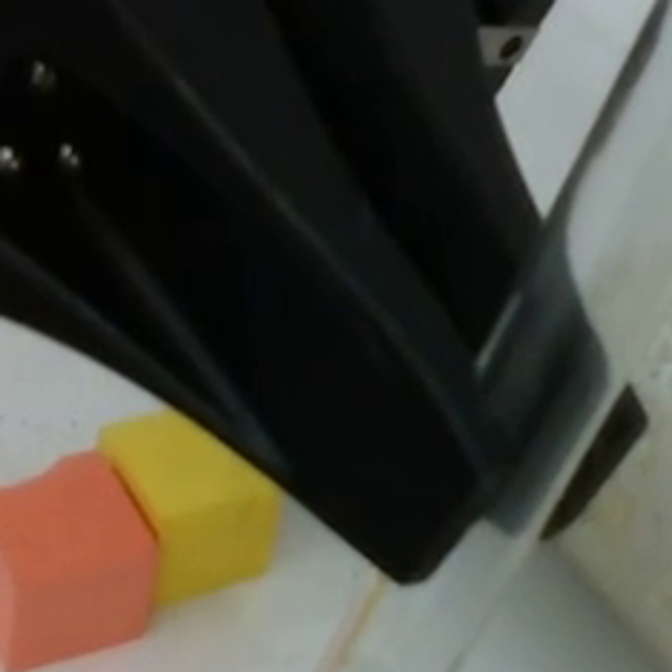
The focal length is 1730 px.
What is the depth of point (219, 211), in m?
0.173
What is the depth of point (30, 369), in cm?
47.8
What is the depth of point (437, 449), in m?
0.168
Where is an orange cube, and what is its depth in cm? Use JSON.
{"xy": [56, 547], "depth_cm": 39.4}
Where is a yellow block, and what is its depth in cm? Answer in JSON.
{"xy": [211, 504], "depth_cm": 41.7}
